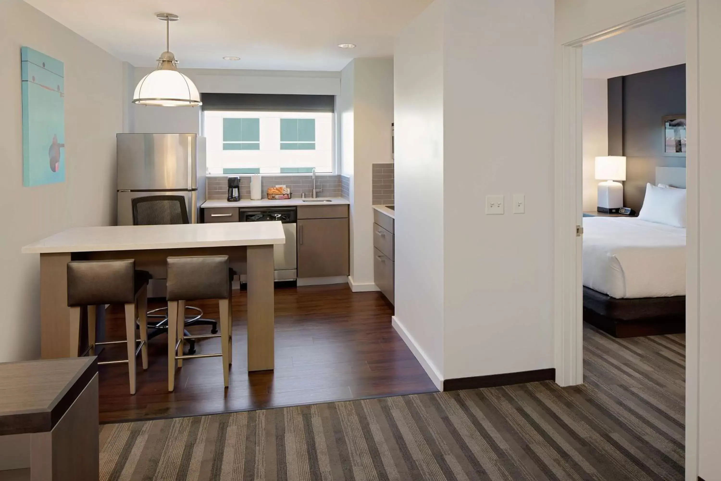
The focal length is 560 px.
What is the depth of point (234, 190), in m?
6.31
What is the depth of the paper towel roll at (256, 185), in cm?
638.7
